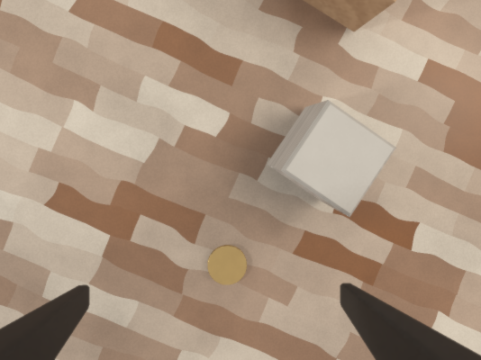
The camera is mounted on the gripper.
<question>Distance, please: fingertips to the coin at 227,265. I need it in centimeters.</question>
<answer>4.8 centimeters</answer>
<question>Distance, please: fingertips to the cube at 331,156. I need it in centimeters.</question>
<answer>7.1 centimeters</answer>
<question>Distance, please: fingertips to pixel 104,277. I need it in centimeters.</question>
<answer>7.5 centimeters</answer>
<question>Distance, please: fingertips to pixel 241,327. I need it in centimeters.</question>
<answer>6.5 centimeters</answer>
